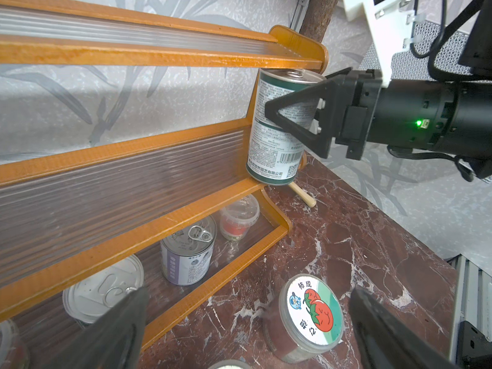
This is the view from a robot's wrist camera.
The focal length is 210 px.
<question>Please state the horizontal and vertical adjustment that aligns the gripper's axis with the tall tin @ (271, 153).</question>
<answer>Correction is 30 millimetres to the right and 6 millimetres up.</answer>
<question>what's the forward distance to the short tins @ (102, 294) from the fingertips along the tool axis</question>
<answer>88 millimetres from the fingertips.</answer>
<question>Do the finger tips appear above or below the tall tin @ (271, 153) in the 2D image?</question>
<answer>In the 2D image, the finger tips are below the tall tin @ (271, 153).</answer>
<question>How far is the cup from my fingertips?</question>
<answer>I'd put it at 238 millimetres.</answer>
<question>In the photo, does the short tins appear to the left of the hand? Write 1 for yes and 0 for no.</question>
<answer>1</answer>
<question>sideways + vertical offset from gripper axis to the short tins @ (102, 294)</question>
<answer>The alignment correction needed for the short tins @ (102, 294) in the gripper frame is 157 millimetres to the left and 114 millimetres down.</answer>
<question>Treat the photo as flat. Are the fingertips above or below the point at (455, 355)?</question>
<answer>The fingertips appear above the point at (455, 355) in the photo.</answer>
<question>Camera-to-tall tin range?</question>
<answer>The camera is 249 millimetres from the tall tin.</answer>
